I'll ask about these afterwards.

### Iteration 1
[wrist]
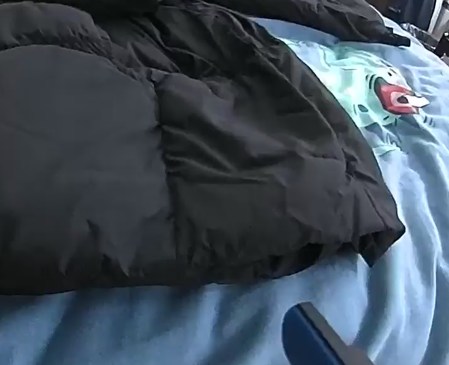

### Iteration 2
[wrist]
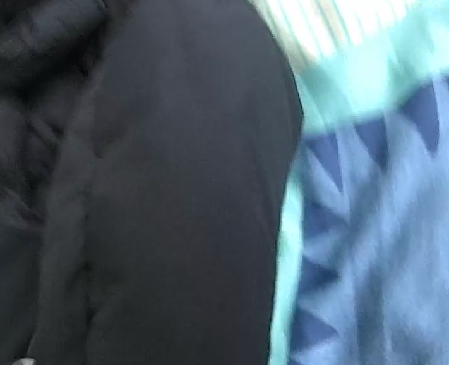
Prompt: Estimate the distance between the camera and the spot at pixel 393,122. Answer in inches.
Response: approximately 6.4 inches

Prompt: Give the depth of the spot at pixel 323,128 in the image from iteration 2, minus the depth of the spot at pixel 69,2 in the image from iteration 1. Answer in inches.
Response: -5.7 inches

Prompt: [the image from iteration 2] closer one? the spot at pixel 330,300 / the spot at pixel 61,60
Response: the spot at pixel 330,300

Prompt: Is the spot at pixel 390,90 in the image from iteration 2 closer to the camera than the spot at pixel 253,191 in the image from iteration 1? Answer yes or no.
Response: yes

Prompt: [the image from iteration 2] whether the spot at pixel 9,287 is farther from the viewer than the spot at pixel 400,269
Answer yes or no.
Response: yes

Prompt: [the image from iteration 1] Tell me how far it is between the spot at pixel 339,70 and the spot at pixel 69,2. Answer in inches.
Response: approximately 12.1 inches

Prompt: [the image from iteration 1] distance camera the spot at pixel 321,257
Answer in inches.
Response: approximately 9.1 inches

